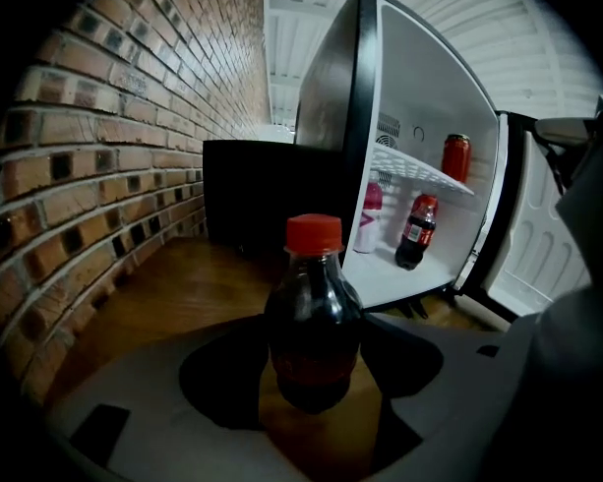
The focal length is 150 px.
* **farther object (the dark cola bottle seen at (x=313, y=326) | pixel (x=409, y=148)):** pixel (x=409, y=148)
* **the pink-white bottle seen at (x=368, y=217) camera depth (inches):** 11.7
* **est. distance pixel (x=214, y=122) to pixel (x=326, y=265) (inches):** 35.5
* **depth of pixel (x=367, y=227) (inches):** 12.0
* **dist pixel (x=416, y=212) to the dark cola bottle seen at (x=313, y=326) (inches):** 11.9
